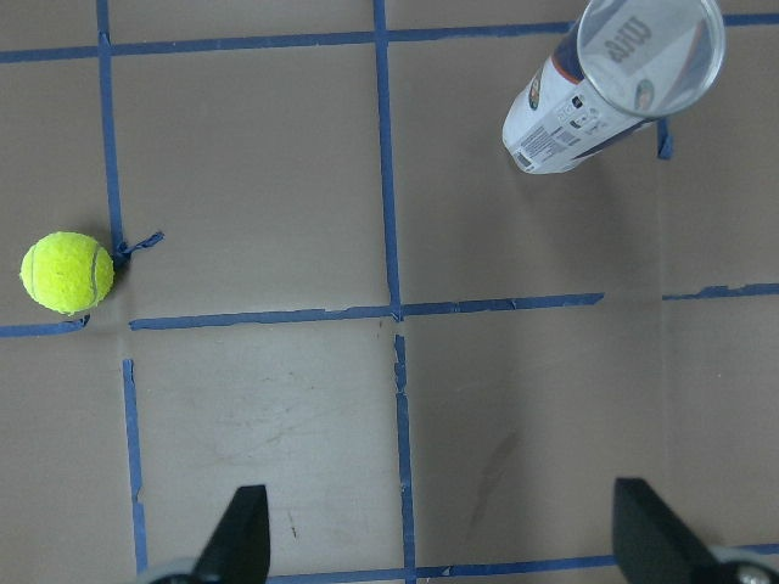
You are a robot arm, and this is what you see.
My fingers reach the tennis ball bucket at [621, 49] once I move 4.5 inches right, 7.0 inches up and 6.7 inches forward.
